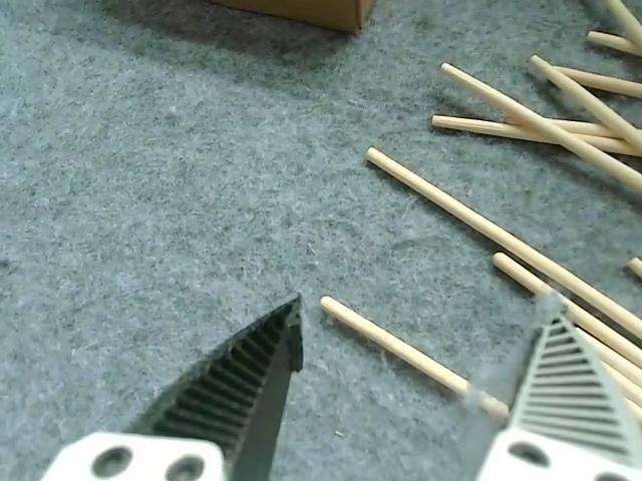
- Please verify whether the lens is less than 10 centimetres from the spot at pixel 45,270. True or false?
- False
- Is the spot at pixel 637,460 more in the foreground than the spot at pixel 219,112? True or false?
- True
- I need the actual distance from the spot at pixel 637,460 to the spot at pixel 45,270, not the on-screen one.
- About 21.9 centimetres
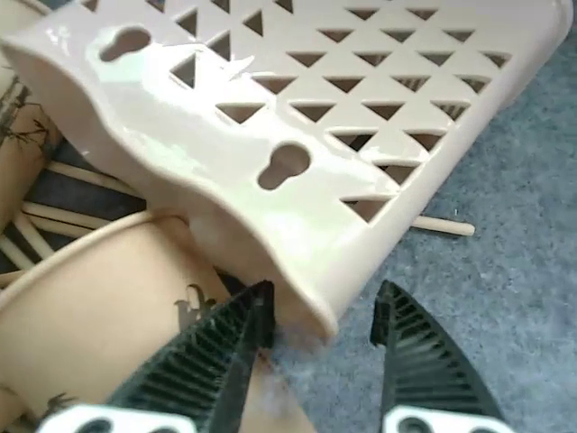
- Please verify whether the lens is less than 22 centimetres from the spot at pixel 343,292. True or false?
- True
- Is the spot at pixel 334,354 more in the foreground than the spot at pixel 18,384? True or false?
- False
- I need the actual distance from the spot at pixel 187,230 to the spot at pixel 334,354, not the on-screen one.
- About 8.6 centimetres
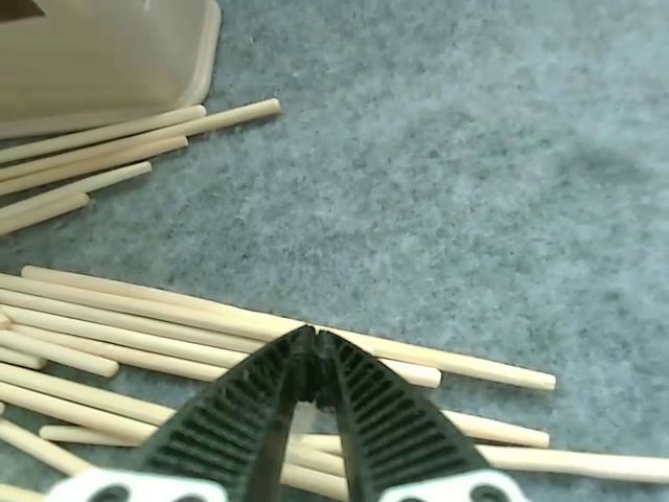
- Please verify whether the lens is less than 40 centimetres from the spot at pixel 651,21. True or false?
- True
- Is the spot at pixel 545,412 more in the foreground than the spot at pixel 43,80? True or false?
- True
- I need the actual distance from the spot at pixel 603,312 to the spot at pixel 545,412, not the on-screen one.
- About 3.5 centimetres
